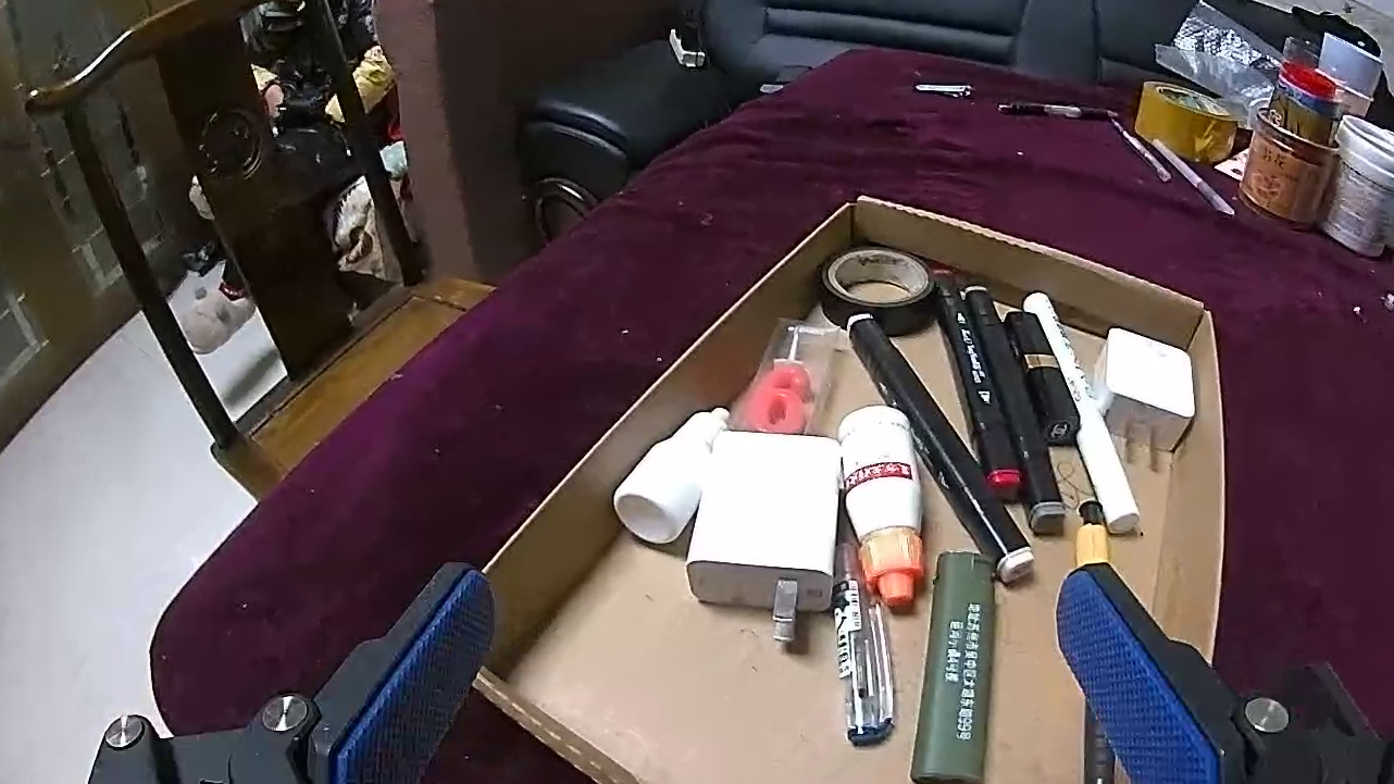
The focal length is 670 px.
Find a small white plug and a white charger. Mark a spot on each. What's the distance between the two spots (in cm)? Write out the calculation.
Small white plug: at (1147, 387), depth ≈ 25.9 cm
White charger: at (766, 532), depth ≈ 20.6 cm
Gap across the image ≈ 17.2 cm
Depth gap = 25.9 − 20.6 = 5.3 cm
Straight-line distance = √(gap across the image² + depth gap²) = √(17.2² + 5.3²) = 18.0 cm
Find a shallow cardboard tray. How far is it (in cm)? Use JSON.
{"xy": [1207, 449], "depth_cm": 22.6}
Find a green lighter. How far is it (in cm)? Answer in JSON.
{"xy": [954, 668], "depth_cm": 18.2}
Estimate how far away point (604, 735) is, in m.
0.179
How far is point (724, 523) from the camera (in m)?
0.208
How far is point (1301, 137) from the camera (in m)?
0.389
